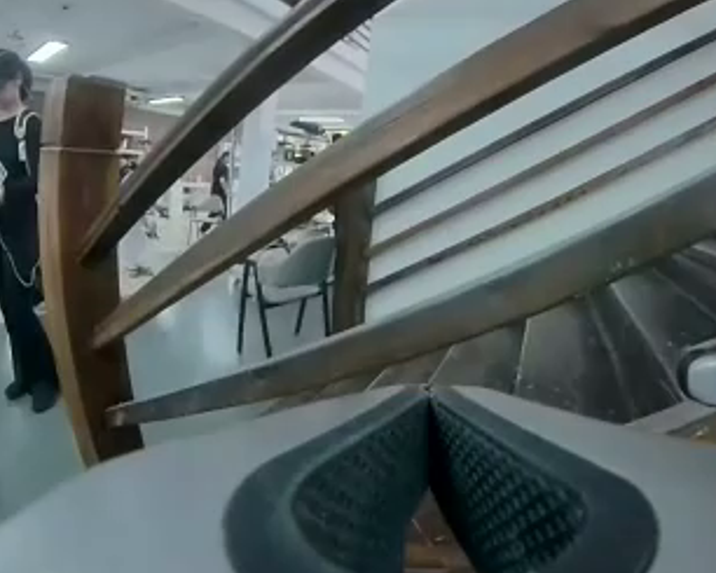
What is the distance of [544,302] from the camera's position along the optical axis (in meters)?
0.293

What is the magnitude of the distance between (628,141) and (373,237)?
4.733 feet

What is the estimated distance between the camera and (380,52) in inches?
69.97

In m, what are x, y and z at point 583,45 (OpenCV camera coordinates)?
(0.183, -0.197, 0.210)

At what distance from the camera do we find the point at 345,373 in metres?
0.425

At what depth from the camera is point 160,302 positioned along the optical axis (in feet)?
1.959

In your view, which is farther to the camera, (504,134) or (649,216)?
(504,134)

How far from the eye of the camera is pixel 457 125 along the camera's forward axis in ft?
0.950

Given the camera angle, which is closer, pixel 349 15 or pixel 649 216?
pixel 649 216

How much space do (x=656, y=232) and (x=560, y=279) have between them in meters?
0.093

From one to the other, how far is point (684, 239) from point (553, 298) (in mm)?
126

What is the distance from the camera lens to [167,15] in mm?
2374

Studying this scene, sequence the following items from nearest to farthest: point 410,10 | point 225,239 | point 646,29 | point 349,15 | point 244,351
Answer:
point 646,29 < point 349,15 < point 225,239 < point 410,10 < point 244,351

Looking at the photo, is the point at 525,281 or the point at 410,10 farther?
the point at 410,10

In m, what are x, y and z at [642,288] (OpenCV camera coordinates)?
(0.859, 0.043, 0.881)

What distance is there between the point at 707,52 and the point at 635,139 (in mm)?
592

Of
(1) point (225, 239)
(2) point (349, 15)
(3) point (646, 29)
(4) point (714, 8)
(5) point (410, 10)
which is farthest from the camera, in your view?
(5) point (410, 10)

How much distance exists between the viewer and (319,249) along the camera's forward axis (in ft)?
6.324

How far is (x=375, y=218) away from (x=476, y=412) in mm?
1953

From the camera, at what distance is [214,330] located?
2539 millimetres

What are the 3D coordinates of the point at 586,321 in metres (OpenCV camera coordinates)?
(0.733, 0.142, 1.020)

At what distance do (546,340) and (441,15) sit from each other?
1771 mm

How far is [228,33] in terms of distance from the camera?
280.3 cm
